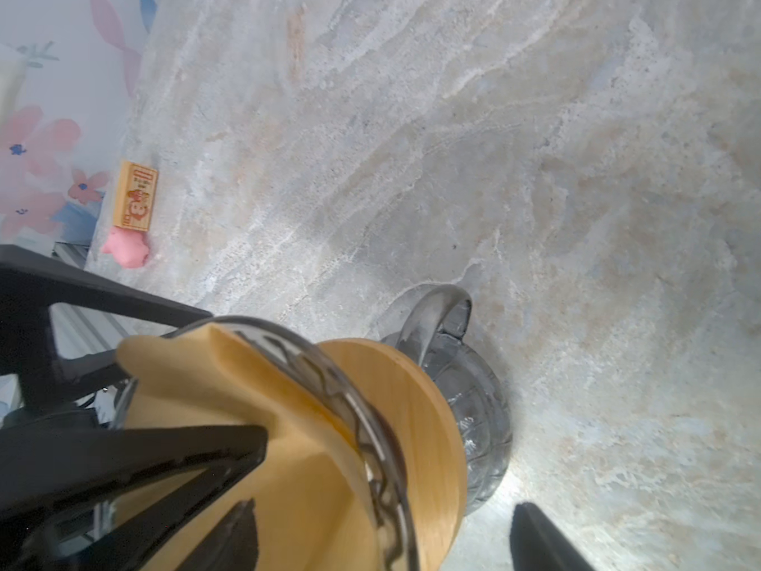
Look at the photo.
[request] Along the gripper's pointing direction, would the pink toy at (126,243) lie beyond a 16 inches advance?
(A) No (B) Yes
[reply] (A)
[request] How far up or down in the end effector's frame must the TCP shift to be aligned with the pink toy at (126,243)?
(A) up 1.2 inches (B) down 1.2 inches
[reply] (B)
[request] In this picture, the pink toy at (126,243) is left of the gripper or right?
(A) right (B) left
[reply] (B)
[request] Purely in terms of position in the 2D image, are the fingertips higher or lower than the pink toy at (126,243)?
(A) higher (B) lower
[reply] (B)
